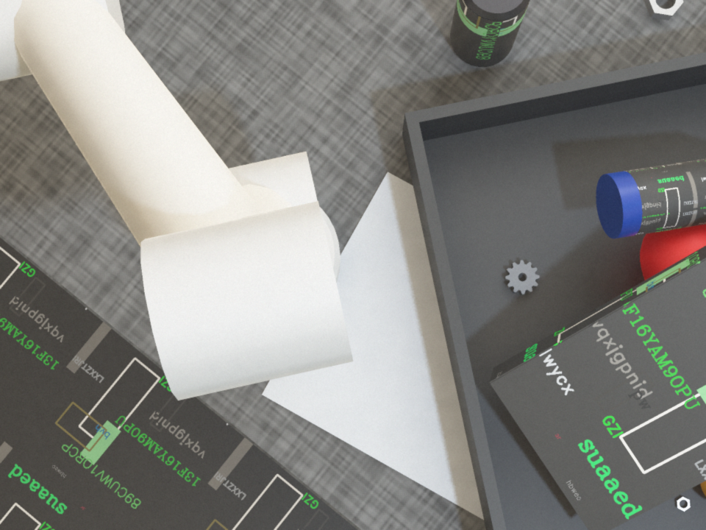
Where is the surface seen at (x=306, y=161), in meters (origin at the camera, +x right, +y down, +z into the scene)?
(-0.031, -0.068, 0.887)

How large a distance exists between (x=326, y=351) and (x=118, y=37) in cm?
29.7

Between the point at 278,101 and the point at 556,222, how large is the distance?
0.816ft

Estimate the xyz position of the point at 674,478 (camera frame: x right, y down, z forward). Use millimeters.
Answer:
(238, 158, 992)

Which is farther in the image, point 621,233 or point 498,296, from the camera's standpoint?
point 498,296

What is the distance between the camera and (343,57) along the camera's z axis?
43.86 inches

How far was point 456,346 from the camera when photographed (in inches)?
39.61

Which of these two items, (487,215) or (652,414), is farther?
(487,215)

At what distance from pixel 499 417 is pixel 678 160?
25.5 centimetres

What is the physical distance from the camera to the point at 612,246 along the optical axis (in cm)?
108.7

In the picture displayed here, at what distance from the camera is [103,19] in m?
0.875

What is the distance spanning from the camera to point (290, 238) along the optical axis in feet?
2.178

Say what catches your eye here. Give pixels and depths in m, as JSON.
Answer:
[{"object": "gear", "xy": [526, 273], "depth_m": 1.076}]

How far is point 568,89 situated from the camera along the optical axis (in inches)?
40.55

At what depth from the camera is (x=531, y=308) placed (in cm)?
108.1

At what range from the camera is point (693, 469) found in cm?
98.7

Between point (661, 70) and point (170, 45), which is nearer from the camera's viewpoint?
point (661, 70)

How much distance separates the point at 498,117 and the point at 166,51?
28.1 centimetres
